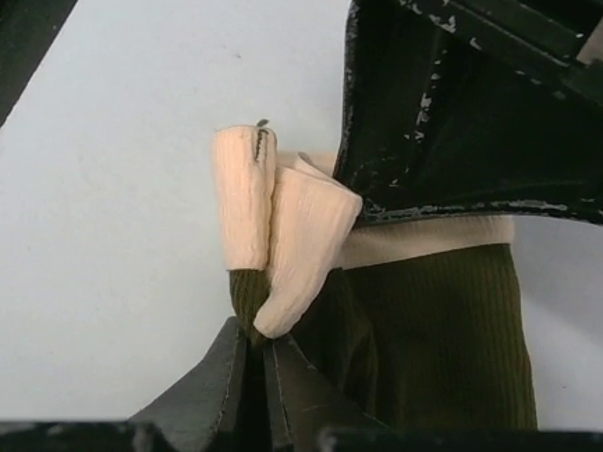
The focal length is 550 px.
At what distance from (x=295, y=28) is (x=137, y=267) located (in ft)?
0.326

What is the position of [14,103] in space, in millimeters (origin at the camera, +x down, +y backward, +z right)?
(-43, -187, -101)

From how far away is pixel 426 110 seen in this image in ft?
0.426

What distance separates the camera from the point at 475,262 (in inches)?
6.89

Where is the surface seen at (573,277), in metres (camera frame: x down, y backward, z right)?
(0.018, -0.195, 0.094)

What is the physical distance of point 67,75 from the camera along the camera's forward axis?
0.614 ft

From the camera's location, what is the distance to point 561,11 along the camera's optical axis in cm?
9.0

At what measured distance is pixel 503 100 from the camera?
0.117m

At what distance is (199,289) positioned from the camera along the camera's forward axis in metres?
0.184

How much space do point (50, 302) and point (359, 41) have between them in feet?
0.429

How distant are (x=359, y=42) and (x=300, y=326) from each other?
8.1cm

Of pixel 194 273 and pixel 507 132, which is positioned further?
pixel 194 273

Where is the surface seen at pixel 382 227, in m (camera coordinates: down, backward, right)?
(0.001, -0.175, 0.025)

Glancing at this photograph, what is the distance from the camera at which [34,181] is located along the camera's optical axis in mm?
183

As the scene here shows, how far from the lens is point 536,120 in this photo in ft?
0.368

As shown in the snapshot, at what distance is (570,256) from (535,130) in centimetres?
10.0

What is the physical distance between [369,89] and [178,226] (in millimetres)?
81

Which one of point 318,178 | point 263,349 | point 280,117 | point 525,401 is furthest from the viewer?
point 280,117

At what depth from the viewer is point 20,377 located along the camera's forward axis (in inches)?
6.97

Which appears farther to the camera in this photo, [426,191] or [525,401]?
[525,401]

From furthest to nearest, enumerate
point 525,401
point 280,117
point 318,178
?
point 280,117
point 525,401
point 318,178

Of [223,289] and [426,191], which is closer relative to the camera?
[426,191]

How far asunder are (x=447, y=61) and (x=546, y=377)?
12.5 cm
